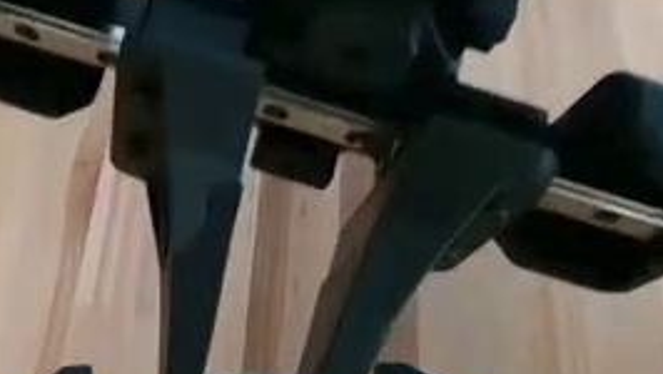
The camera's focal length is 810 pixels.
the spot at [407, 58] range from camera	17 centimeters.
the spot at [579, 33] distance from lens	57 centimeters.
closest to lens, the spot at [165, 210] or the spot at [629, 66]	The spot at [165, 210].
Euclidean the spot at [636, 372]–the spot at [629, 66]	21 centimeters.
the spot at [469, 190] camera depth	17 centimeters.
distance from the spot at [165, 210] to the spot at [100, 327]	25 centimeters.
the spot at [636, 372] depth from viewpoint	44 centimeters.
